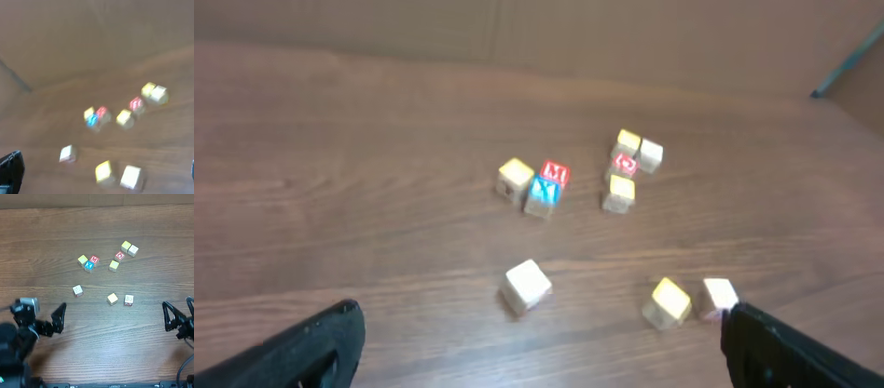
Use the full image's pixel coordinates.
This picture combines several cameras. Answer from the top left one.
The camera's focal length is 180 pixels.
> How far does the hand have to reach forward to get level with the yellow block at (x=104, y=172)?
18.2 cm
